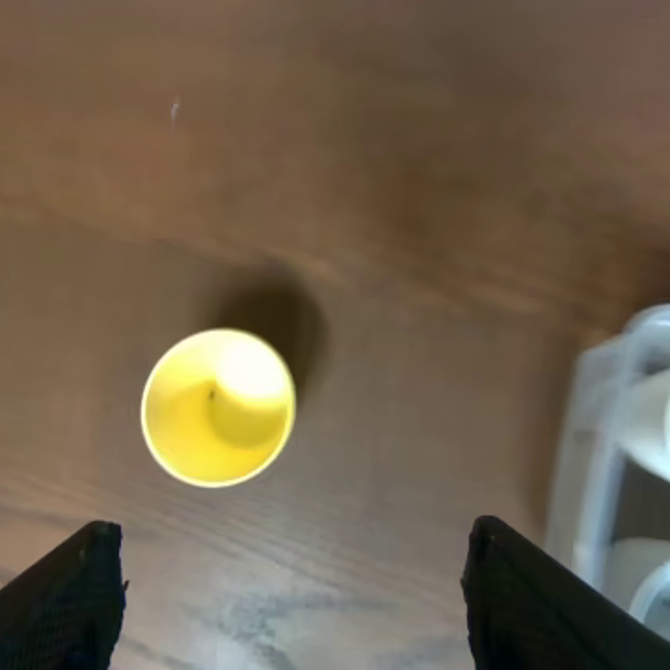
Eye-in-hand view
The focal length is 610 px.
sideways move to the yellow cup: Left: 3.7 cm
